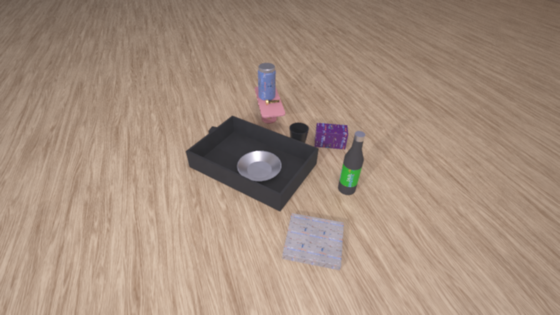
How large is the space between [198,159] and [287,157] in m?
0.324

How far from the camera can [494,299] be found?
767mm

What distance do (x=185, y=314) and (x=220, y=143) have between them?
638 mm

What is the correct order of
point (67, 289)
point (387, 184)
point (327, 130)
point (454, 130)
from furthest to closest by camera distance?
1. point (454, 130)
2. point (327, 130)
3. point (387, 184)
4. point (67, 289)

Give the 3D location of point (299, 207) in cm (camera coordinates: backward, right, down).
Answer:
(-97.3, 6.0, 15.8)

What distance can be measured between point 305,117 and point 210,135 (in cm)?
44.3

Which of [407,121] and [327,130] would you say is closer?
[327,130]

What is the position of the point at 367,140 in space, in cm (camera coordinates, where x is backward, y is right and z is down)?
(-123.9, 35.5, -6.9)

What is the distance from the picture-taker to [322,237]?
0.862 meters

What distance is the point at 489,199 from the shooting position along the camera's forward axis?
40.03 inches

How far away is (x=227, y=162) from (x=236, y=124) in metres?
0.184

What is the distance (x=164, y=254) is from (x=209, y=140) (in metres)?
0.444

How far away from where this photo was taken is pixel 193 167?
108.3 cm

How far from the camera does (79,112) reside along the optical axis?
4.400ft

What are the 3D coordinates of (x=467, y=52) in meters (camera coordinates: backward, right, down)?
(-1.933, 1.180, -0.660)

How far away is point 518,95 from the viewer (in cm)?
154.2

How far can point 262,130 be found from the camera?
45.82 inches

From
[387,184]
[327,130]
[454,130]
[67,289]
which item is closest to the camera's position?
[67,289]

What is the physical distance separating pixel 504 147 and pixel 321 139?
743 mm

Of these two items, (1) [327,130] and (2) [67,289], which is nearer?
(2) [67,289]

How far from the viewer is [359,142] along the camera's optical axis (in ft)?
2.910

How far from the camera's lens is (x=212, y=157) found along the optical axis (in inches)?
44.63

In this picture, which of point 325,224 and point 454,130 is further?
point 454,130
